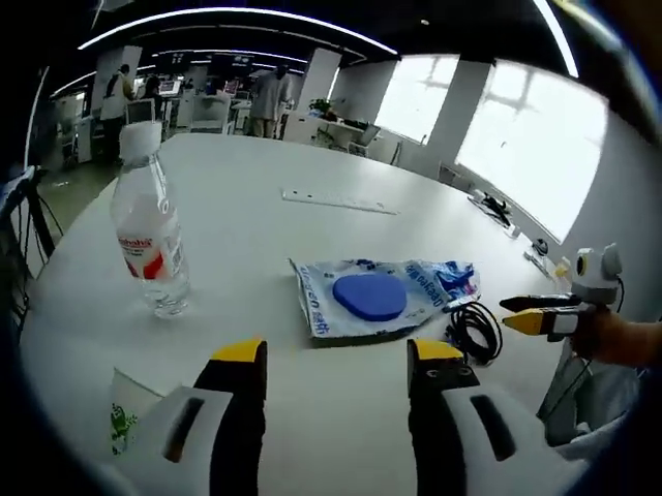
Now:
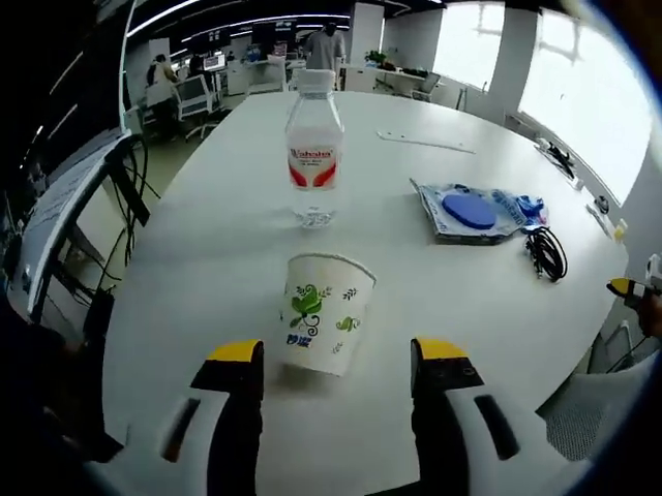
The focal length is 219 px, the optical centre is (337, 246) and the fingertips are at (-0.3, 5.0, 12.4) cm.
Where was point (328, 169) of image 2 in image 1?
[154, 261]
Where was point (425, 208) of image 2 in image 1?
[301, 301]
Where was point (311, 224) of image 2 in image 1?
[163, 313]
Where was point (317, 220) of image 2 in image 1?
[167, 309]
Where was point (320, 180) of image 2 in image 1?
[149, 272]
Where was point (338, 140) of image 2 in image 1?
[160, 225]
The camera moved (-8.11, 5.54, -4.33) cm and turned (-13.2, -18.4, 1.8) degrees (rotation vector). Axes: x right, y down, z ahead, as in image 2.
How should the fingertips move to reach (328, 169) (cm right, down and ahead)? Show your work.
Match in image 1: (154, 261)
Lens distortion: too large to triangulate
Depth ≈ 19.7 cm
Right of the camera ≈ -0.9 cm
Down from the camera ≈ -7.2 cm
Offset = (right, down, depth) - fingertips = (-0.9, -7.2, 19.7) - (-0.3, 5.0, 12.4) = (-0.6, -12.2, 7.3) cm
Is that point where the fingertips would close? no
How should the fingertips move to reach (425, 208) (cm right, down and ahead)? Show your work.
Match in image 1: (301, 301)
Lens distortion: too large to triangulate
Depth ≈ 28.5 cm
Right of the camera ≈ 12.3 cm
Down from the camera ≈ -5.3 cm
Offset = (right, down, depth) - fingertips = (12.3, -5.3, 28.5) - (-0.3, 5.0, 12.4) = (12.6, -10.3, 16.1) cm
Is that point where the fingertips would close? no
